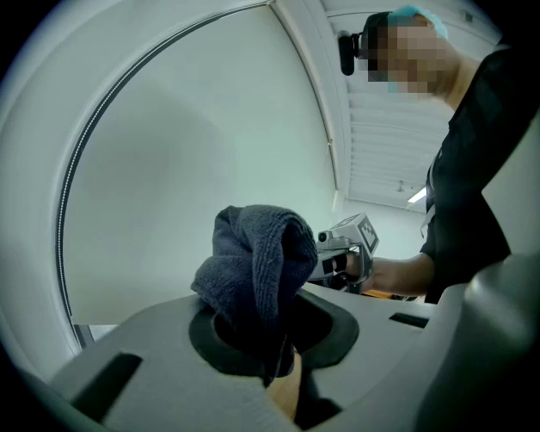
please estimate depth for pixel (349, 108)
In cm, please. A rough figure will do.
129
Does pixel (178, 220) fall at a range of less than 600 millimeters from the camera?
Yes.
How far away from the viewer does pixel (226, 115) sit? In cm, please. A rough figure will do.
39
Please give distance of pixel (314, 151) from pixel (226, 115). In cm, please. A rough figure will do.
110
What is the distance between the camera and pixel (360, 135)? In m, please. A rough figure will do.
1.71
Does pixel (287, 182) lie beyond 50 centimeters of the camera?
Yes.
